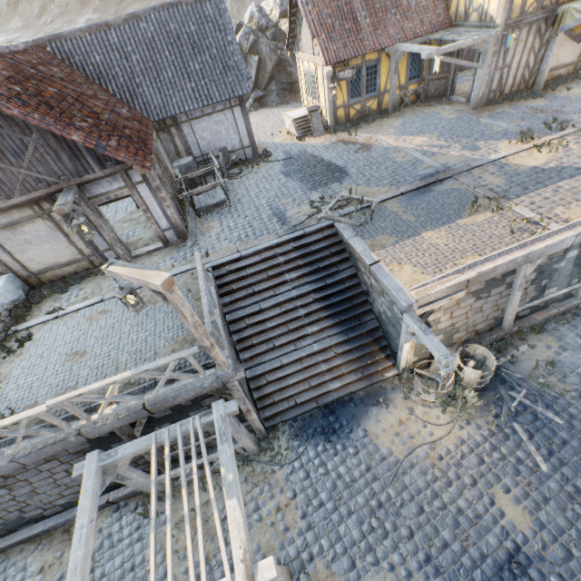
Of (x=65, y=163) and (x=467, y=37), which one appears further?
(x=467, y=37)

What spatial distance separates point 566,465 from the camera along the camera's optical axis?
7004 millimetres

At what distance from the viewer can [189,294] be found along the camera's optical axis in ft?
28.7

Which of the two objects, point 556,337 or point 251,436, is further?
point 556,337

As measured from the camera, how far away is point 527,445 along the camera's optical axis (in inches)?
291

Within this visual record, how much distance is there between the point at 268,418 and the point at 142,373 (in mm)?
4495

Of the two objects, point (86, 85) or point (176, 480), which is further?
point (86, 85)

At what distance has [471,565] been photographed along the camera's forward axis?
619 centimetres

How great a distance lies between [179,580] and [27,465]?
4.46 meters

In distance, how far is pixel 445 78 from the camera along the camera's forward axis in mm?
14859

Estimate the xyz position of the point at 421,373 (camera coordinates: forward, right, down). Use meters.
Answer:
(9.09, 4.10, 2.60)

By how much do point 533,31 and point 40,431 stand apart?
21.8 m

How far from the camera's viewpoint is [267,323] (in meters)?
9.29

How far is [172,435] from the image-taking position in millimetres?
6184

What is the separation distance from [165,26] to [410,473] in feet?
58.0

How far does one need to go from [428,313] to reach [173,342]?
6.70 metres

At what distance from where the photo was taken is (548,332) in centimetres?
929

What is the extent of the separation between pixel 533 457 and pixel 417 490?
300cm

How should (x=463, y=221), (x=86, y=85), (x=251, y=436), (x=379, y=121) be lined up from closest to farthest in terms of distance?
1. (x=251, y=436)
2. (x=463, y=221)
3. (x=86, y=85)
4. (x=379, y=121)

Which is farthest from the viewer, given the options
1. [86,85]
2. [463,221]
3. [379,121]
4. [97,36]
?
[379,121]

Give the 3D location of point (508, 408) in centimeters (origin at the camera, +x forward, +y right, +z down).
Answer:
(805, 605, 326)

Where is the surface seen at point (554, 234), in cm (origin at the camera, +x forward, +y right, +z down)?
(765, 694, -147)

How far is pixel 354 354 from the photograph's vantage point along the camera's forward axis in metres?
9.21
